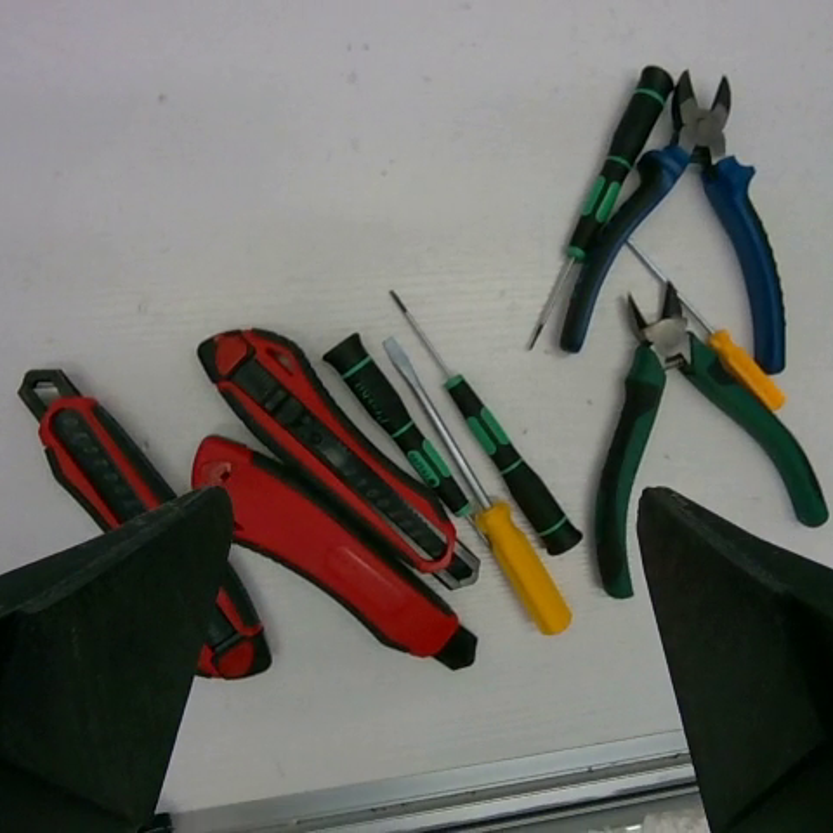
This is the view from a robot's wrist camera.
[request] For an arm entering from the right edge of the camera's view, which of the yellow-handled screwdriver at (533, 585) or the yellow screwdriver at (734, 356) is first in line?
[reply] the yellow screwdriver
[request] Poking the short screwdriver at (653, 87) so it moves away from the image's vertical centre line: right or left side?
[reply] left
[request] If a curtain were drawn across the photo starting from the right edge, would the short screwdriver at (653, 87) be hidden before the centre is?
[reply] yes
